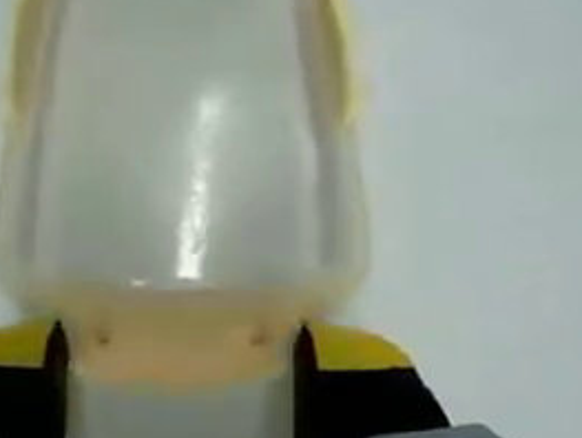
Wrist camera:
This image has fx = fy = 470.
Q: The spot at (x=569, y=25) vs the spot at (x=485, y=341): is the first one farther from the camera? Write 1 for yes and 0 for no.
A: 1
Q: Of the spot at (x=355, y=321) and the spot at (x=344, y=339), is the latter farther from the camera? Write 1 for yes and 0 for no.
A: 0
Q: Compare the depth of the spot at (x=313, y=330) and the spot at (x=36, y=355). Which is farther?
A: Of the spot at (x=313, y=330) and the spot at (x=36, y=355), the camera is farther from the spot at (x=313, y=330).
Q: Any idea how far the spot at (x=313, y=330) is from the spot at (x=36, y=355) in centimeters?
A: As the crow flies, the spot at (x=313, y=330) to the spot at (x=36, y=355) is 6.6 centimeters.
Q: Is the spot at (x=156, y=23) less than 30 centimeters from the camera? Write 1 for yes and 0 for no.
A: 1
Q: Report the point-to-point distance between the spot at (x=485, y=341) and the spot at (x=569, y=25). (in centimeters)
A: The real-world distance between the spot at (x=485, y=341) and the spot at (x=569, y=25) is approximately 17.2 centimeters.
